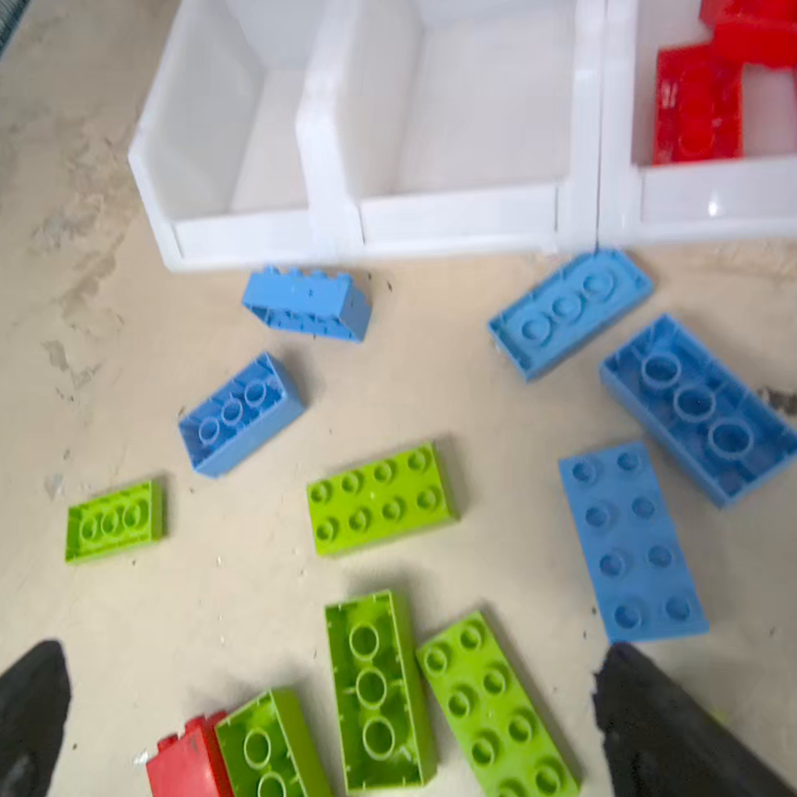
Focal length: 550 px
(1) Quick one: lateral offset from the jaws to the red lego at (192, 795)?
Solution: Left 5.6 centimetres.
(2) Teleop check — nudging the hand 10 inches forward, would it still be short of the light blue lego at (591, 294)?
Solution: No.
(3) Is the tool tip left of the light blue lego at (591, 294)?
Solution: Yes.
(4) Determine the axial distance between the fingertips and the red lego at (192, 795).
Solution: 6.8 centimetres.
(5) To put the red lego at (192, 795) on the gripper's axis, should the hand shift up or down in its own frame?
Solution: Down.
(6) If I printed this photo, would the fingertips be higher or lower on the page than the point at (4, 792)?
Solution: Higher.
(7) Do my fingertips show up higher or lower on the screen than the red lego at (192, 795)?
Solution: Higher.
